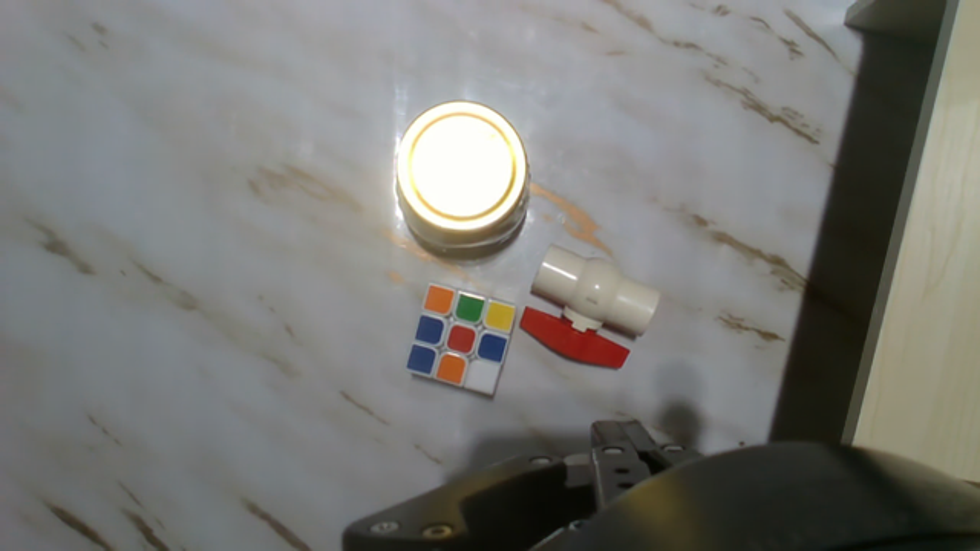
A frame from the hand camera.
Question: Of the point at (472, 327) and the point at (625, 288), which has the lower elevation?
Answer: point at (625, 288)

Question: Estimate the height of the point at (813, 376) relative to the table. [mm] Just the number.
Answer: 0

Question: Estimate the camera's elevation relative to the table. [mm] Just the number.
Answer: 460

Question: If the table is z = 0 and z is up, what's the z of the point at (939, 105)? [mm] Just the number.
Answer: 132

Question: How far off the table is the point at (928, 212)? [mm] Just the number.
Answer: 131

